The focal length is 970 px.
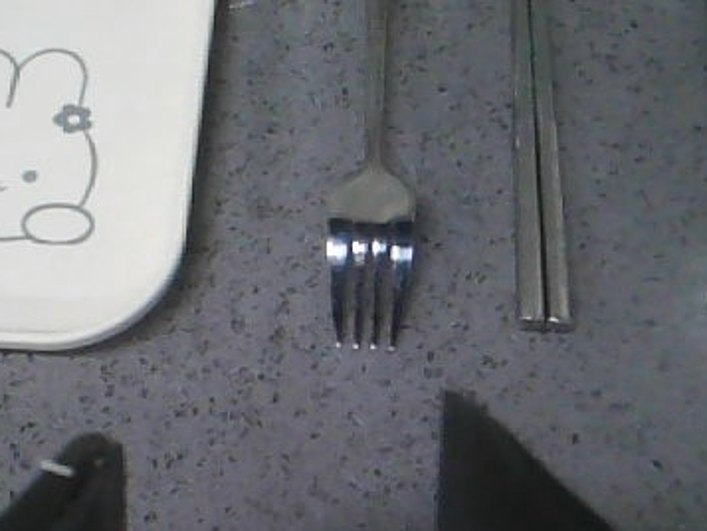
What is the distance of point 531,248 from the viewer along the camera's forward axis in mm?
280

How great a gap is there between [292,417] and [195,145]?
84mm

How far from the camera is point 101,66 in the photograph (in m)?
0.302

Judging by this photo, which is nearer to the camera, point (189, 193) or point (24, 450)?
point (24, 450)

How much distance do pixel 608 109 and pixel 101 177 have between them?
6.09 inches

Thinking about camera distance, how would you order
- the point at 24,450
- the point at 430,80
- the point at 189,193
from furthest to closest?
the point at 430,80
the point at 189,193
the point at 24,450

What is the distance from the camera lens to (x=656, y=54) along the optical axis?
0.315 meters

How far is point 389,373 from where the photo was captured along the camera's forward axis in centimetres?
26.1

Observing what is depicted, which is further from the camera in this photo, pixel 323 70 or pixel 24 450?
pixel 323 70

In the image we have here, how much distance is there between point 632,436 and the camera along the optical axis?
256mm

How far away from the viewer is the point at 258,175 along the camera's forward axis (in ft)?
0.946

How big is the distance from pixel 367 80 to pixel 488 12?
4.9 centimetres

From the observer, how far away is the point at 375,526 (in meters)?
0.243

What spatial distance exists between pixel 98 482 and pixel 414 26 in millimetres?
246

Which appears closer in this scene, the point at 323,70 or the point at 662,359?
the point at 662,359

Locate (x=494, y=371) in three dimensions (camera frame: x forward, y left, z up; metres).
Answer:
(0.263, -0.037, -0.028)

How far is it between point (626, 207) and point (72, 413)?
0.165 m

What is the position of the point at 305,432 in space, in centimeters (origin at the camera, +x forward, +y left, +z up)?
(25.3, 1.2, -4.3)

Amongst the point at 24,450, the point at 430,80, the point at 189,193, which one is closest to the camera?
the point at 24,450

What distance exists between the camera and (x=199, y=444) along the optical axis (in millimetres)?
250

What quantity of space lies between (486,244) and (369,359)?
0.049 metres

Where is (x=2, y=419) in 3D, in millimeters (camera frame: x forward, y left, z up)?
(251, 92, -40)

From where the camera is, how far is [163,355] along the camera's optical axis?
0.855 feet
